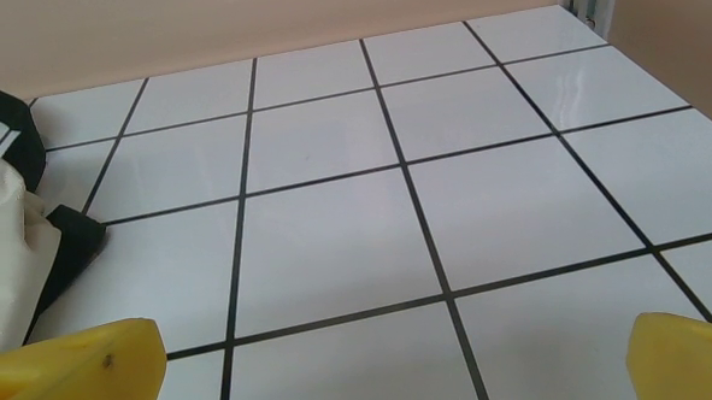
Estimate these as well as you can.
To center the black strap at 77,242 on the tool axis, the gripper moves 17.3 cm left and 8.2 cm down.
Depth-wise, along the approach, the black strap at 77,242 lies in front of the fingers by 14.6 cm.
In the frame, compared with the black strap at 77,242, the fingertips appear lower.
